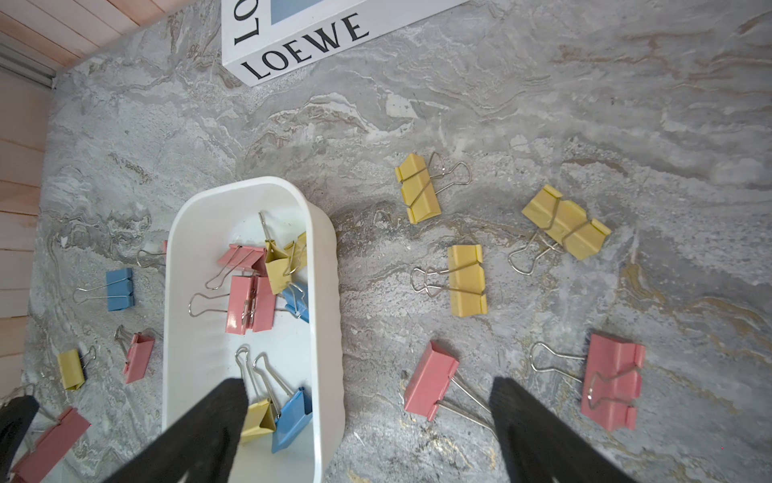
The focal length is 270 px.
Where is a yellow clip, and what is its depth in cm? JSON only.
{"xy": [556, 213], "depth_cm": 18.9}
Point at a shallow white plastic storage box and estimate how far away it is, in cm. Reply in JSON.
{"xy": [218, 218], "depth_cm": 28.4}
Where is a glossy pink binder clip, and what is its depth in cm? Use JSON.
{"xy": [615, 358], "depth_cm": 17.0}
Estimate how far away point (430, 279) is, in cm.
23.3
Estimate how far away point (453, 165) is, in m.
0.235
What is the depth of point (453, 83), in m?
0.241
